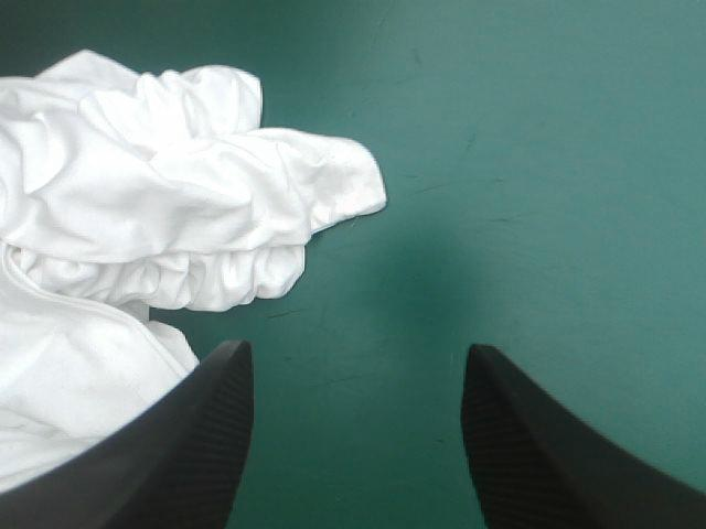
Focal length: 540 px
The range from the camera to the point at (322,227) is 29.8 cm.
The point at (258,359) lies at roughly 30.7 cm from the camera.
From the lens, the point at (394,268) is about 29.8 cm away.
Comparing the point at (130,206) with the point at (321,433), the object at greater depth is the point at (321,433).
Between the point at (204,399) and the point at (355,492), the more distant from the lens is the point at (355,492).
